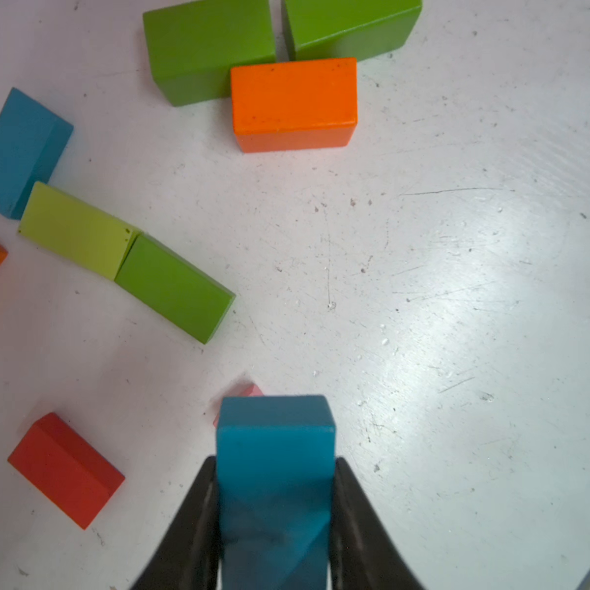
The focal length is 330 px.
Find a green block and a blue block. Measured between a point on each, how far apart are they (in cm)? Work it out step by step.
Green block: pixel (163, 281), depth ≈ 17.8 cm
Blue block: pixel (29, 136), depth ≈ 17.6 cm
Gap across the image ≈ 10.2 cm
Depth gap = 17.8 - 17.6 = 0.2 cm
Straight-line distance = √(gap across the image² + depth gap²) = √(10.2² + 0.2²) = 10.2 cm
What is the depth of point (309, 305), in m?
0.189
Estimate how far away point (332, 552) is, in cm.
8.6
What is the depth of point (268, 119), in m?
0.155
